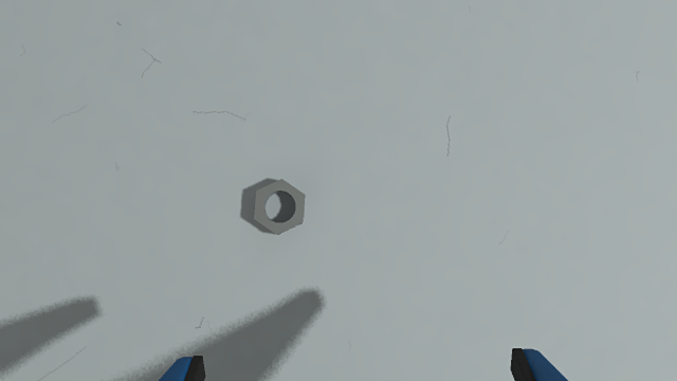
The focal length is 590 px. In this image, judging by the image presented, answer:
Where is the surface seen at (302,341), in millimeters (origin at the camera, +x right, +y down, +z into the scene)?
(-12, 51, 198)

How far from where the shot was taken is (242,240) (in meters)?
0.200

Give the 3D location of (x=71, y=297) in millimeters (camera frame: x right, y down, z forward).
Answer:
(-89, 36, 196)

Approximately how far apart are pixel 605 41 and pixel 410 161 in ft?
0.270

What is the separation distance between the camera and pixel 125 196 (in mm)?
199

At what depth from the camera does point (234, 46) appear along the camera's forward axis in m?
0.204

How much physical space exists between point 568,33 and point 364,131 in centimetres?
8.1

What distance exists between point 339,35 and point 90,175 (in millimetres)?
98

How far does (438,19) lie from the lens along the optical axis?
0.682 feet

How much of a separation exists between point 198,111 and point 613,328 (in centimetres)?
16.1

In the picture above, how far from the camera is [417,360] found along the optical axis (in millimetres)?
199

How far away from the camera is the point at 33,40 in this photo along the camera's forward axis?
0.202m

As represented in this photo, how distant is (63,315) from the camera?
196 mm

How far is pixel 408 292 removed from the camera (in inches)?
7.90
